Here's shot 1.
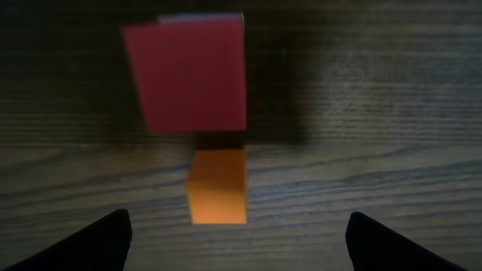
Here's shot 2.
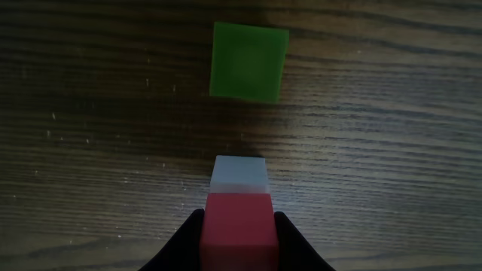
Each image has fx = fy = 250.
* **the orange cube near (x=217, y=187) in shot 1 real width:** 2.5 centimeters.
